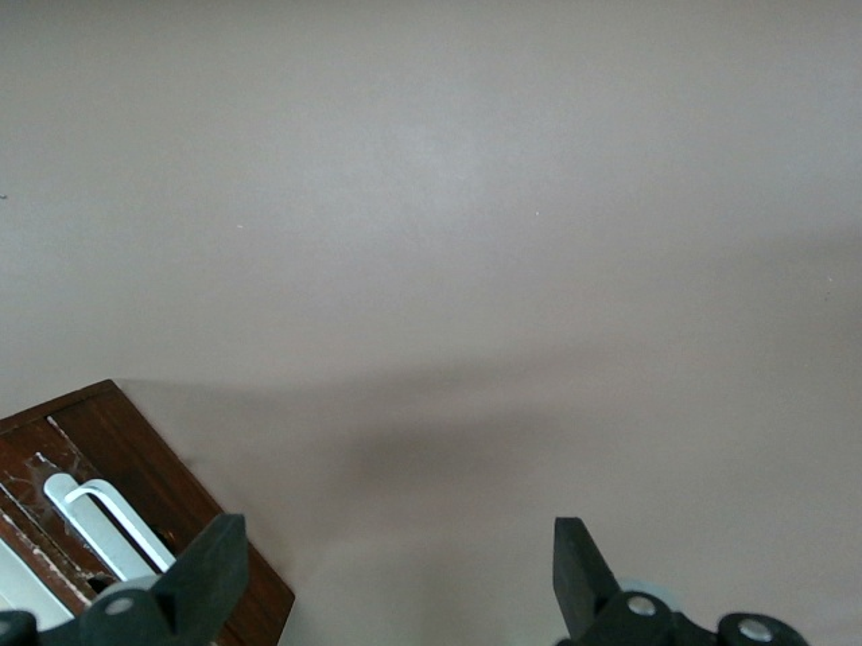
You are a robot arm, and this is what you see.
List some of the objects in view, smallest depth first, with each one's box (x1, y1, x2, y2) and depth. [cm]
- white handle: [43, 474, 175, 581]; 45.1 cm
- brown wooden drawer: [0, 381, 294, 646]; 53.4 cm

